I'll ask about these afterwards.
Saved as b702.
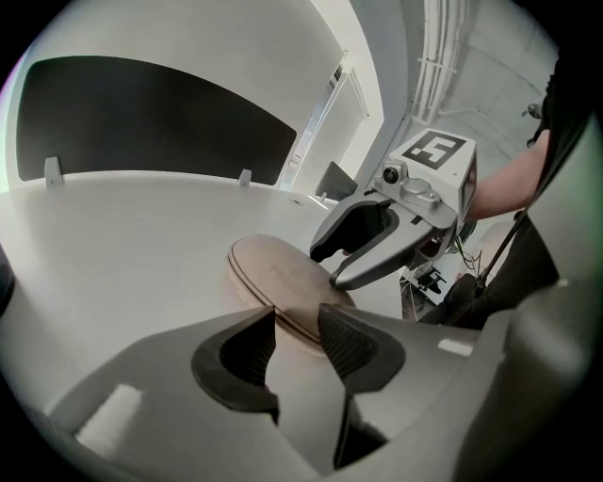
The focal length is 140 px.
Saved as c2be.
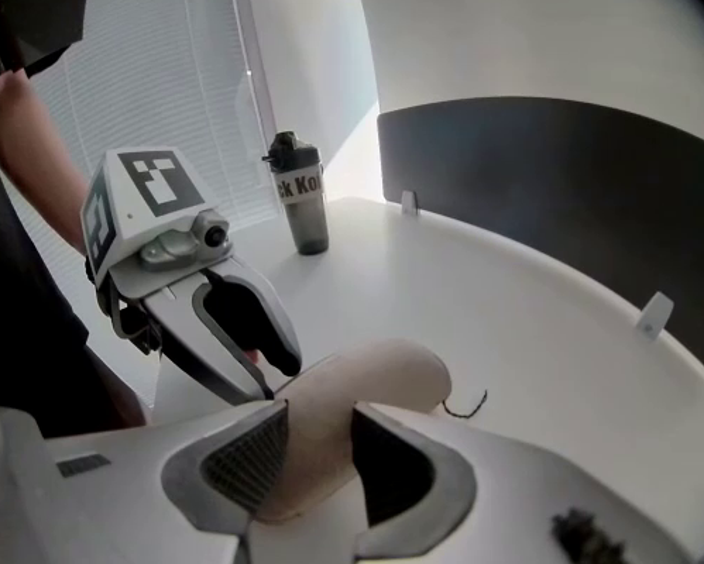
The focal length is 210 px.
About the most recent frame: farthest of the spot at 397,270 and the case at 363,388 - the spot at 397,270
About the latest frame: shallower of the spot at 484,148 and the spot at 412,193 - the spot at 484,148
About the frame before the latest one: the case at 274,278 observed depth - 4.3 in
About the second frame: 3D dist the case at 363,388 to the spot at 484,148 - 17.0 in
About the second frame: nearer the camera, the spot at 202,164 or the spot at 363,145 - the spot at 202,164
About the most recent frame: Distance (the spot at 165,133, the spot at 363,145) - 26.7 in
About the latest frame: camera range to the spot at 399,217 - 21.0 in
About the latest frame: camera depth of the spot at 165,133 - 16.6 in
